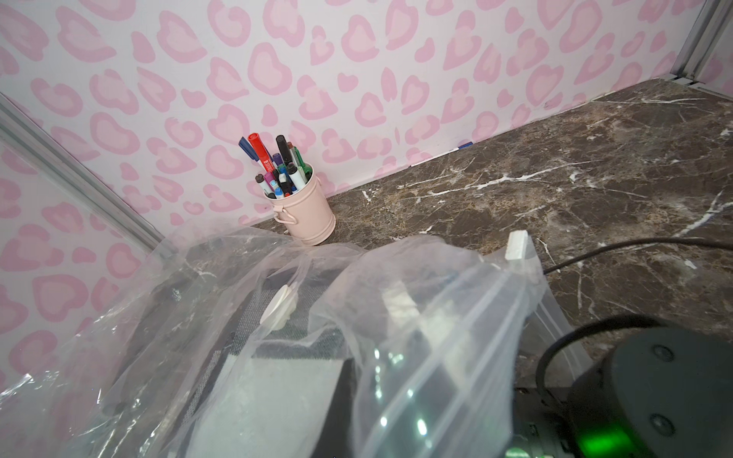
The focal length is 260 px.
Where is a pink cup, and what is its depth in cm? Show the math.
Position in the image: (304, 212)
Edge pixels: (286, 226), (326, 200)
Size in pixels = √((326 - 286)² + (226 - 200)²) = 48 px
Real size ≈ 8.1 cm
Depth = focal length · real size / size in pixels = 260 · 8.1 / 48 = 43.9 cm
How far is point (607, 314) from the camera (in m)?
0.282
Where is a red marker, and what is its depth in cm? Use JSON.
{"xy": [253, 137], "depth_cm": 36.5}
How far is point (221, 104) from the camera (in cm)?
44.7
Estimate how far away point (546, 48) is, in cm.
47.2
